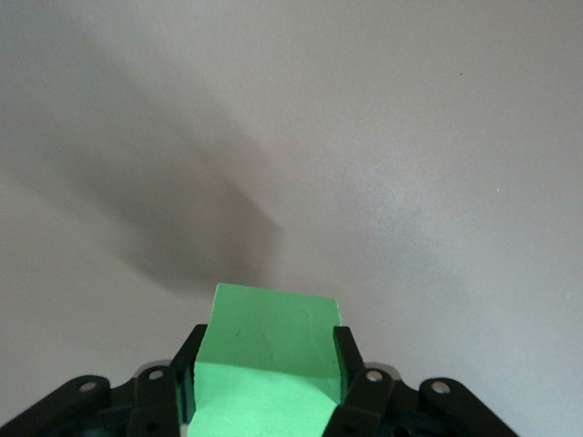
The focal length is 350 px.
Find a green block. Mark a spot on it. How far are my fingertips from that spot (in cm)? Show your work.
Where the fingertips would meet: pixel (272, 355), depth ≈ 16.4 cm
Green block: pixel (268, 373), depth ≈ 12.8 cm
Ahead = object depth - fingertip depth = 12.8 - 16.4 = -3.6 cm
Right of the fingertips ≈ 0.1 cm
Down from the fingertips ≈ -0.7 cm
Total distance = sqrt(ahead^2 + right^2 + down^2) = sqrt((-3.6)^2 + 0.1^2 + (-0.7)^2) = 3.7 cm
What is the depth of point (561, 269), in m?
0.27
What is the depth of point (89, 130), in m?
0.20
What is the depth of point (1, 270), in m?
0.22
